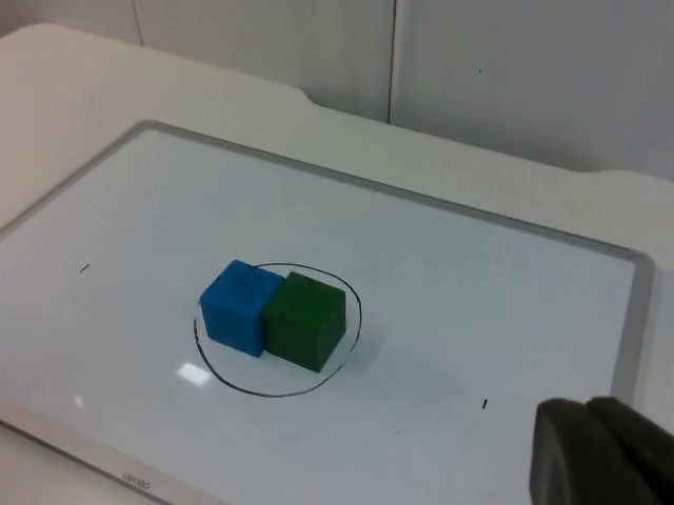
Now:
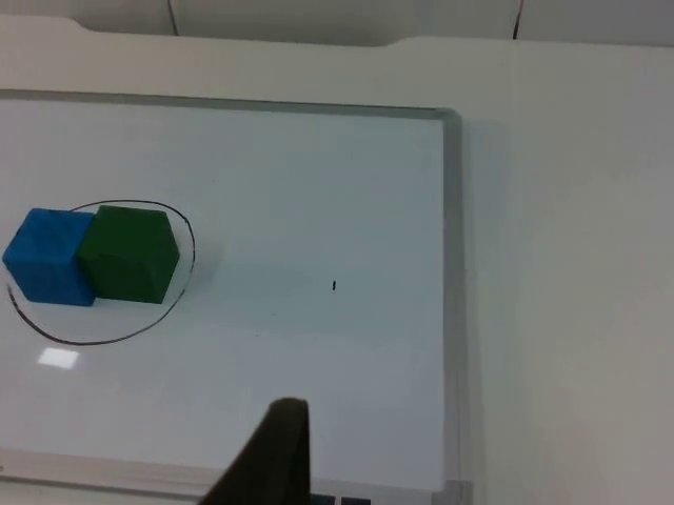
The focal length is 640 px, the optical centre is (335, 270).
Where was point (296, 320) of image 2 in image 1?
[439, 427]
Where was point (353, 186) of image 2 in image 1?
[525, 307]
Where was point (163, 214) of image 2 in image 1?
[343, 293]
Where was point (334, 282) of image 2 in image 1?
[485, 401]
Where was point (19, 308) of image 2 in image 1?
[199, 342]
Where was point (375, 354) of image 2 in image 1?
[512, 487]
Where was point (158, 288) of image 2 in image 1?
[320, 358]
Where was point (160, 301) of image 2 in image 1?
[319, 370]
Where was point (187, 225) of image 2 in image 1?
[358, 305]
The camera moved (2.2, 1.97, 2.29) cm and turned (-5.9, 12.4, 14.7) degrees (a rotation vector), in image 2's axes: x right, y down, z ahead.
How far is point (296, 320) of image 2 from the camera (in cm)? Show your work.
Same point in image 1: (439, 427)
Lens distortion: small
Without the rotation = (439, 427) rotated by (5.9, -12.4, -14.7) degrees = (327, 344)
Disparity in x = 327 - 296 = 31 px
Pixels from centre = 327 - 335 = -8 px
Depth = (focal length * move right - pixels from centre * move ahead) / disparity = (640 * 2.2 - (-8) * 2.29) / 31 = (1408 - (-18.32)) / 31 = 1426.32 / 31 = 46.0 cm
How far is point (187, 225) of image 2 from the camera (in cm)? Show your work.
Same point in image 1: (358, 305)
Lens distortion: small
Without the rotation = (358, 305) rotated by (5.9, -12.4, -14.7) degrees = (219, 250)
Disparity in x = 219 - 187 = 32 px
Pixels from centre = 219 - 335 = -116 px
Depth = (focal length * move right - pixels from centre * move ahead) / disparity = (640 * 2.2 - (-116) * 2.29) / 32 = (1408 - (-265.64)) / 32 = 1673.64 / 32 = 52.3 cm
